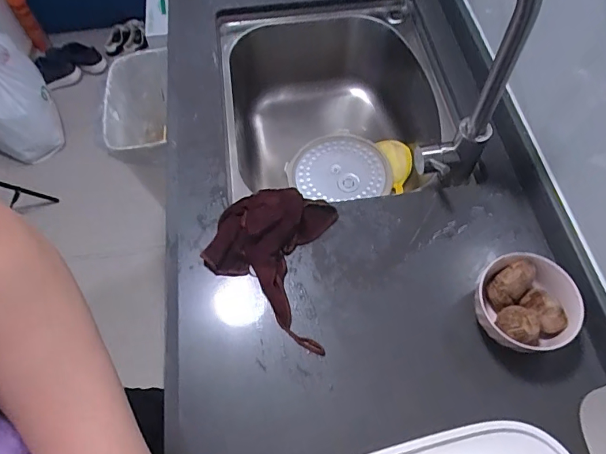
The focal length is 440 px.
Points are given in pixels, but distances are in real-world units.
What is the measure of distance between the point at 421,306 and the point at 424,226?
118 millimetres

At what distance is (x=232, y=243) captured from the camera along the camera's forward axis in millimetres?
596

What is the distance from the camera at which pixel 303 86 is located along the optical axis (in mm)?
1002

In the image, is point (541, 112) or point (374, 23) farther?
point (374, 23)

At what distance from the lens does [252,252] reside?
590mm

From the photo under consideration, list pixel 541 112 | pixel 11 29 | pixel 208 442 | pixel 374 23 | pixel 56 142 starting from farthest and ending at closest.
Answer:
pixel 11 29
pixel 56 142
pixel 374 23
pixel 541 112
pixel 208 442

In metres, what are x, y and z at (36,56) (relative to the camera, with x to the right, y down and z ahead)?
(-1.306, -0.834, 2.176)

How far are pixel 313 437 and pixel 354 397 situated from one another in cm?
6.8

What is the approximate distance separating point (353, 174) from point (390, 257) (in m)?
0.309

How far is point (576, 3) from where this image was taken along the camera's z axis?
0.513m

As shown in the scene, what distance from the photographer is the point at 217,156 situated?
684 millimetres

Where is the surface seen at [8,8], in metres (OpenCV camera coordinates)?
(-1.357, -1.009, 2.049)

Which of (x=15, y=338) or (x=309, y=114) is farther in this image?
(x=309, y=114)

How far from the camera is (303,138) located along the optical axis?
1018 millimetres

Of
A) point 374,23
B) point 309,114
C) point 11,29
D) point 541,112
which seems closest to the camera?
point 541,112

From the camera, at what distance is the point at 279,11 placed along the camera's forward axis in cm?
85.7

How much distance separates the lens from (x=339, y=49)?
96.1 cm

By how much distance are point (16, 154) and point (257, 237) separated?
1686 millimetres

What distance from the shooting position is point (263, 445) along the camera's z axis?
530 mm

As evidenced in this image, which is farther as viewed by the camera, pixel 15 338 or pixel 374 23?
pixel 374 23

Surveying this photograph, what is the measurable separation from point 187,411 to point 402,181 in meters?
0.575

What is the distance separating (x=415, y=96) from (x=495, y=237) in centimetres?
39.7

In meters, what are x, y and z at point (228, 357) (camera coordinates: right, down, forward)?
(-0.091, 0.161, 0.547)
